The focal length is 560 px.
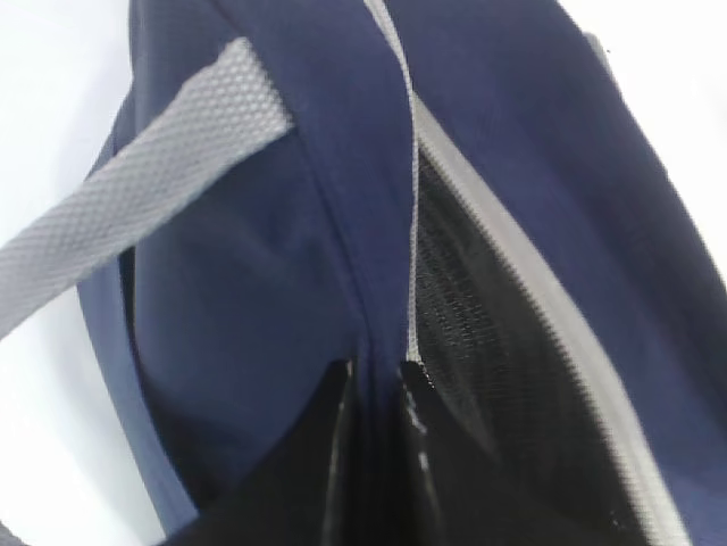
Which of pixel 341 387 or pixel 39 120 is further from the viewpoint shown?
pixel 39 120

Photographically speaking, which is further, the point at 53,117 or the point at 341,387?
the point at 53,117

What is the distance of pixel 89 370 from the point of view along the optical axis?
256 millimetres

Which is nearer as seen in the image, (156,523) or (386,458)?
(386,458)

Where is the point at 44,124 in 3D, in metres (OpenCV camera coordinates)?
(-0.160, -0.065, 0.284)

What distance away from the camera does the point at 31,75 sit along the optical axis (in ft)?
0.946

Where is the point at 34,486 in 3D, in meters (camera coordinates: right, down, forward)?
(-0.137, 0.096, 0.234)

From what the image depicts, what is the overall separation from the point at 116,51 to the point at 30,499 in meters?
0.228

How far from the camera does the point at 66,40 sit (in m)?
0.303

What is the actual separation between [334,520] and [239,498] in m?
0.013

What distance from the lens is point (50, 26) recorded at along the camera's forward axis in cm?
30.1

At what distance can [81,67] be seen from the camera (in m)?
0.301

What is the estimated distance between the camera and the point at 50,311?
257 millimetres

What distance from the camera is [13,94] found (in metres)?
0.281

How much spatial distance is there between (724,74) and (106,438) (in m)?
0.679

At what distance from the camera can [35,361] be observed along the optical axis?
24.9 cm
